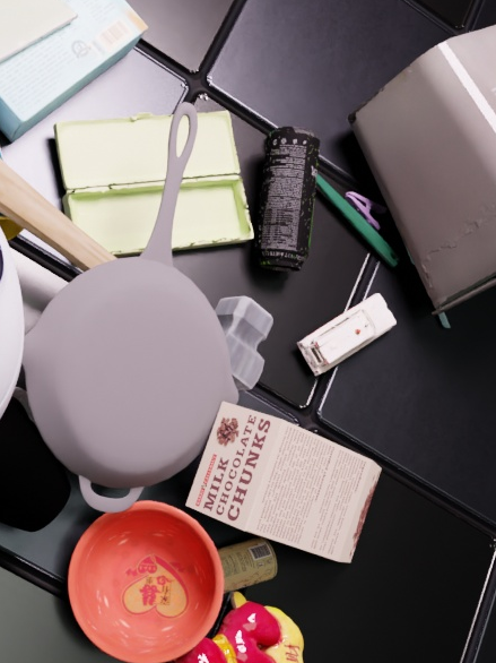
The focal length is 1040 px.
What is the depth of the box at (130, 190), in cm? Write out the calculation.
Edges: (62, 185), (244, 186)
Physical size across the view ≈ 17.4 cm
Apparent size = √((244 - 62)² + (186 - 185)²) = 182 px
Distance = focal length × physical size / apparent size = 1040 × 17.4 / 182 = 99.4 cm
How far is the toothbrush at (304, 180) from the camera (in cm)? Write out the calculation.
Edges: (256, 258), (399, 258)
Physical size across the view ≈ 14.7 cm
Apparent size = 399 - 256 = 143 px
Distance = focal length × physical size / apparent size = 1040 × 14.7 / 143 = 106.9 cm
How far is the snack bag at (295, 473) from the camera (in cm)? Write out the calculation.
Edges: (202, 455), (368, 511)
Physical size across the view ≈ 15.7 cm
Apparent size = √((368 - 202)² + (511 - 455)²) = 175 px
Distance = focal length × physical size / apparent size = 1040 × 15.7 / 175 = 93.3 cm
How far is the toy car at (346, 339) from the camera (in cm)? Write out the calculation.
Edges: (305, 361), (389, 307)
Physical size across the view ≈ 9.8 cm
Apparent size = √((389 - 305)² + (361 - 307)²) = 100 px
Distance = focal length × physical size / apparent size = 1040 × 9.8 / 100 = 101.9 cm
